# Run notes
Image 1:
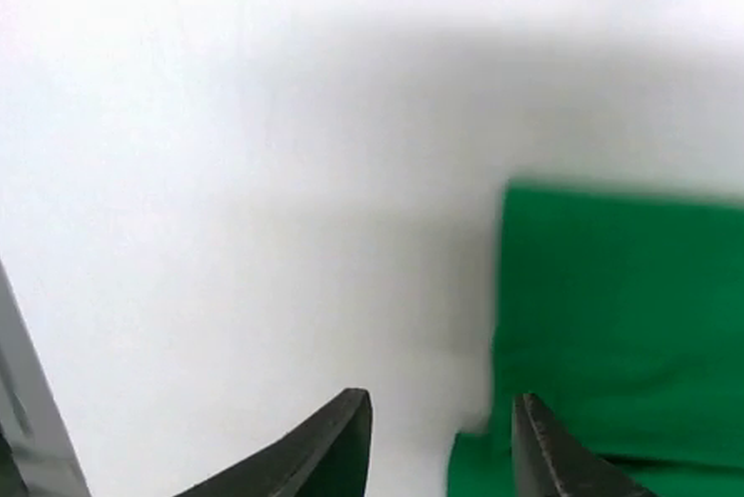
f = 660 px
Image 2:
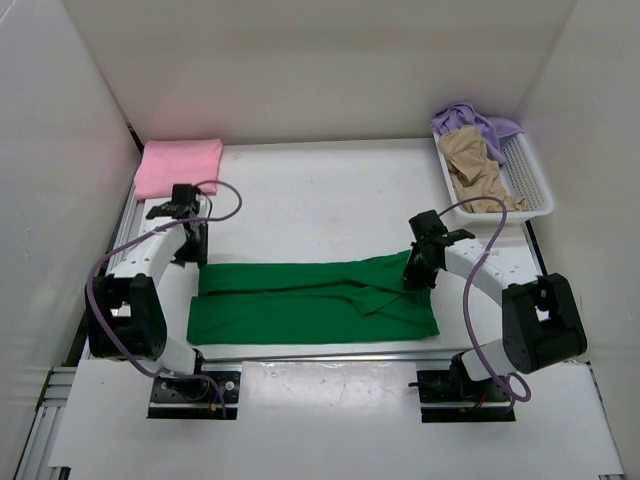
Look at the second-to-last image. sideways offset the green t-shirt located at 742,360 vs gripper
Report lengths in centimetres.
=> Right 9.2 cm.
